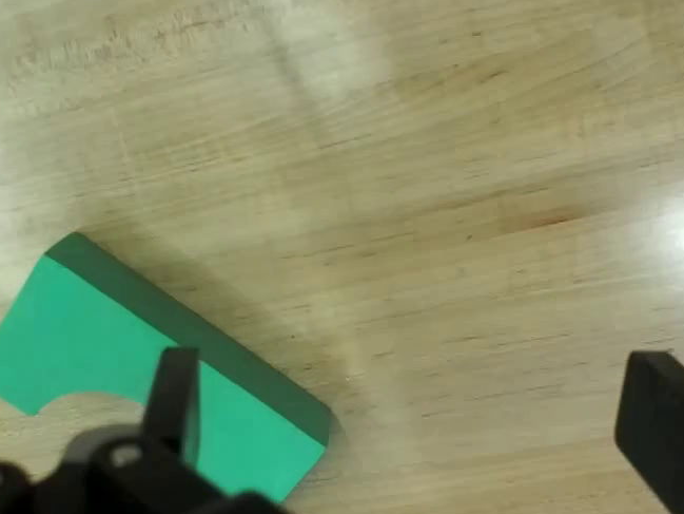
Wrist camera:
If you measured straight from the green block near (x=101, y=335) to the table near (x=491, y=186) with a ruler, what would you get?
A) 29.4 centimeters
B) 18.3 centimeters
B
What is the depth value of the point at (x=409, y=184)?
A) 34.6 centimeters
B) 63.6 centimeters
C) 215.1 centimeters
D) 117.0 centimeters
A
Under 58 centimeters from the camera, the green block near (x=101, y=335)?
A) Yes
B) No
A
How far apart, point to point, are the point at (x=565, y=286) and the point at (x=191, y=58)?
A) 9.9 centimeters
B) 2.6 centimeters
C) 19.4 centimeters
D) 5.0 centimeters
C
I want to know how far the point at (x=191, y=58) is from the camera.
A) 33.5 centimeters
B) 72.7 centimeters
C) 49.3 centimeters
A
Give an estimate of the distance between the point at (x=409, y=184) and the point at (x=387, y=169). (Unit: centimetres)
1.2 centimeters
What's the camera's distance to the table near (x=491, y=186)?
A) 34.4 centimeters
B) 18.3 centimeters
A
